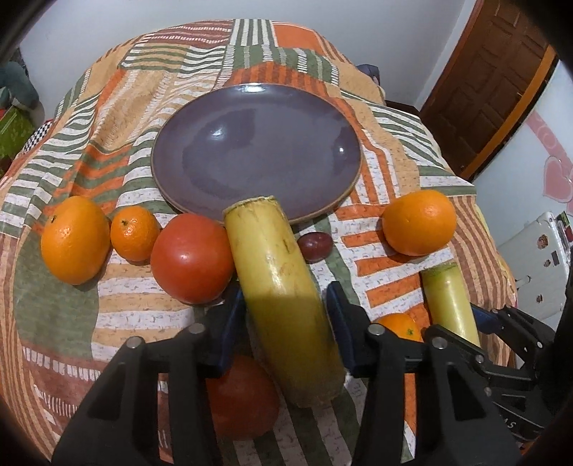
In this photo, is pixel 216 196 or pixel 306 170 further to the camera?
pixel 306 170

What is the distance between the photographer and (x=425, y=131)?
305mm

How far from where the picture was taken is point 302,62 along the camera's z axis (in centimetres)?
30.8

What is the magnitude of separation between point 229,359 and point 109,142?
262 mm

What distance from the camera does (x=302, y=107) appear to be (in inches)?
8.43

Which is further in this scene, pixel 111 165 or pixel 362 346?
pixel 111 165

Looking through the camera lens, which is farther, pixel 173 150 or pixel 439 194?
pixel 173 150

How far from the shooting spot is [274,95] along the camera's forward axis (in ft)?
0.712

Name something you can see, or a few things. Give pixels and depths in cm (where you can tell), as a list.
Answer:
- dark plum [315, 246]: 13.8 cm
- purple plate [258, 143]: 19.2 cm
- patchwork cloth [107, 108]
- wooden door [494, 82]

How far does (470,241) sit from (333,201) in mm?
178

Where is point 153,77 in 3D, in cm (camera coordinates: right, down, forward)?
(-21.4, -24.7, 23.9)

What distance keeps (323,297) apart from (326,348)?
41 mm

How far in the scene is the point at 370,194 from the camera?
7.25 inches

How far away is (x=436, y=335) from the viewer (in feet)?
0.375

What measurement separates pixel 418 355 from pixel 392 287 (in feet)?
0.287

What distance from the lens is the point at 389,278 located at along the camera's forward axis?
0.478ft

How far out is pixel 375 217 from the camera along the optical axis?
0.573ft

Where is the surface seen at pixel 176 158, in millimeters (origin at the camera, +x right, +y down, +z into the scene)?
(-96, -63, 166)
